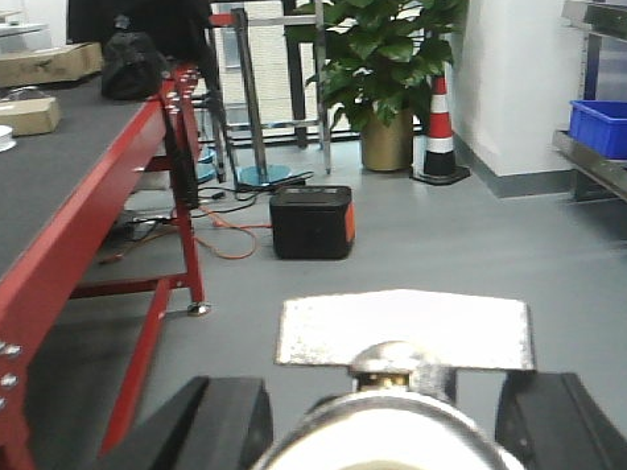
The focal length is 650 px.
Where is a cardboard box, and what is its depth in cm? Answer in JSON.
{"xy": [75, 61], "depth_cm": 212.0}
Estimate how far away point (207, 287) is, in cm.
240.6
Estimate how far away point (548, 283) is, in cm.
234.0
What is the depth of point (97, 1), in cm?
230.2
